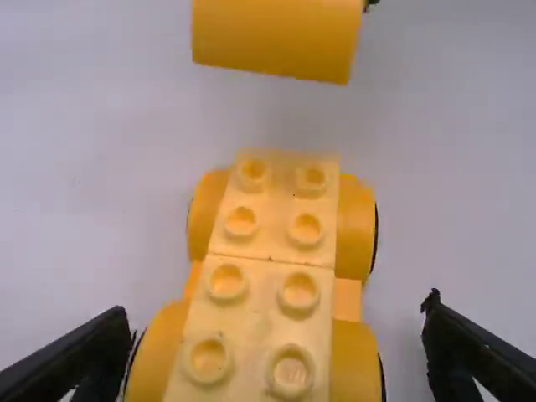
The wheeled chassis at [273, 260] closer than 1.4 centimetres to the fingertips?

no

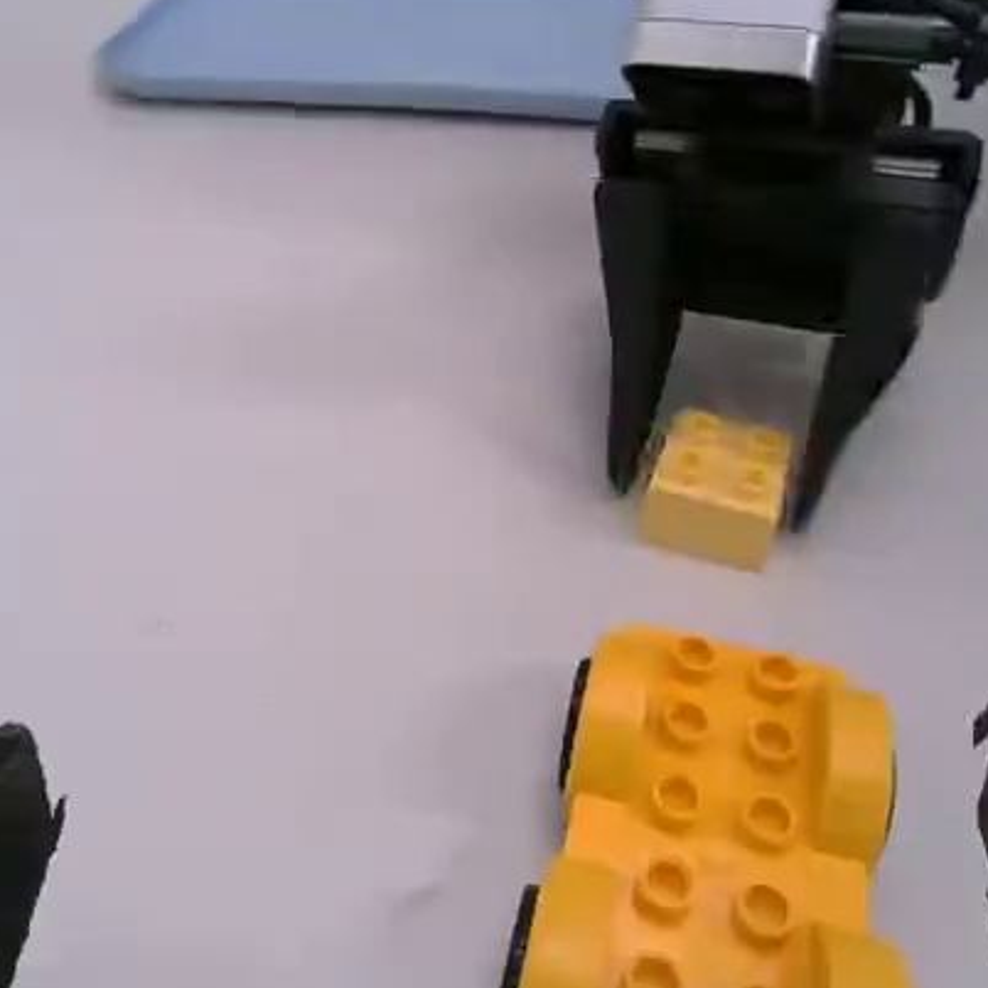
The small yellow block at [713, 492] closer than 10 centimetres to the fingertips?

no

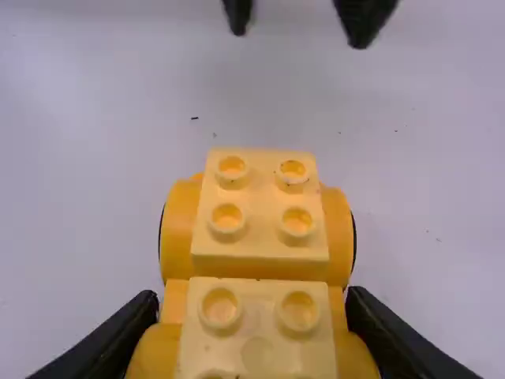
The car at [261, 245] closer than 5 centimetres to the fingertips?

yes

